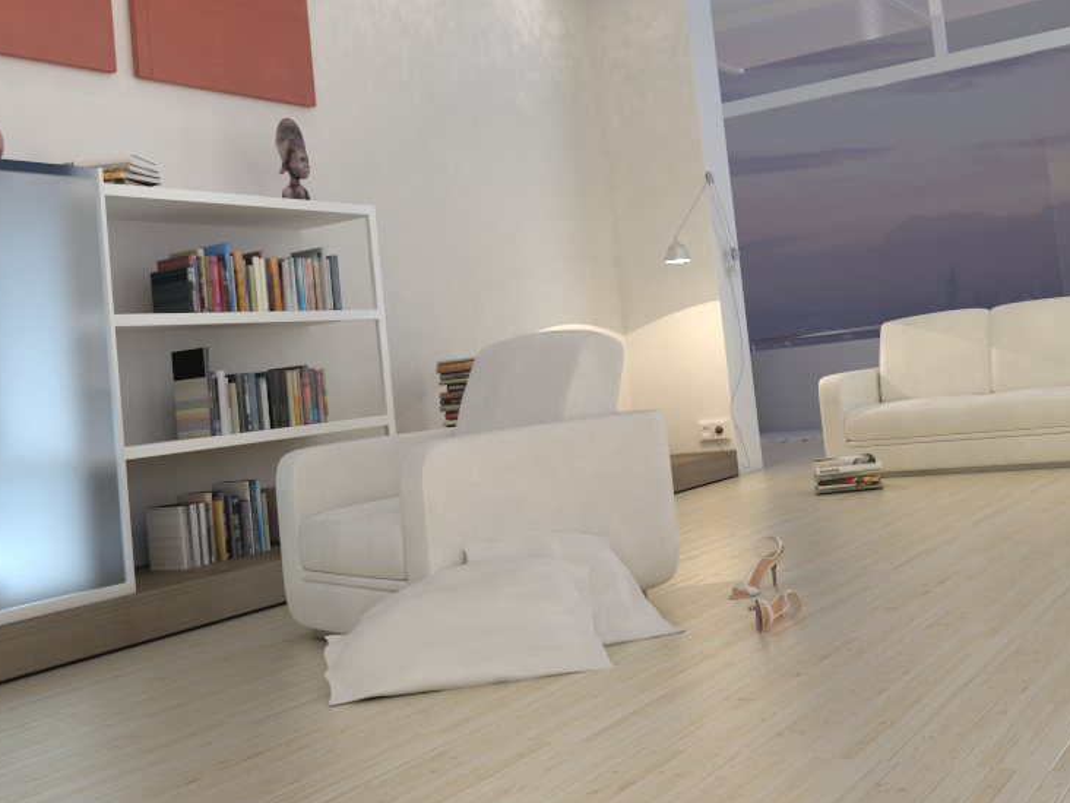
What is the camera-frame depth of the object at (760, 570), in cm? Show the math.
Opposite edges: (776, 536), (745, 598)
Actual span across the view: about 21.2 cm
Span in pixels = sqrt((776 - 745)^2 + (598 - 536)^2) = 69 px
Focal length: about 1300 px
Distance from the camera = focal length * actual span / span in pixels = 1300 * 21.2 / 69 = 399.4 cm
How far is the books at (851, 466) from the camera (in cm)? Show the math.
Opposite edges: (813, 470), (880, 463)
Actual span across the view: about 33.7 cm
Span in pixels = sqrt((880 - 813)^2 + (470 - 463)^2) = 67 px
Distance from the camera = focal length * actual span / span in pixels = 1300 * 33.7 / 67 = 653.9 cm
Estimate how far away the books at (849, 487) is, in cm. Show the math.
Opposite edges: (815, 488), (882, 485)
Actual span across the view: about 33.7 cm
Span in pixels = sqrt((882 - 815)^2 + (488 - 485)^2) = 67 px
Distance from the camera = focal length * actual span / span in pixels = 1300 * 33.7 / 67 = 653.9 cm
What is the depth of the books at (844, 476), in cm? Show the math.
Opposite edges: (815, 479), (881, 473)
Actual span across the view: about 33.3 cm
Span in pixels = sqrt((881 - 815)^2 + (479 - 473)^2) = 66 px
Distance from the camera = focal length * actual span / span in pixels = 1300 * 33.3 / 66 = 655.9 cm
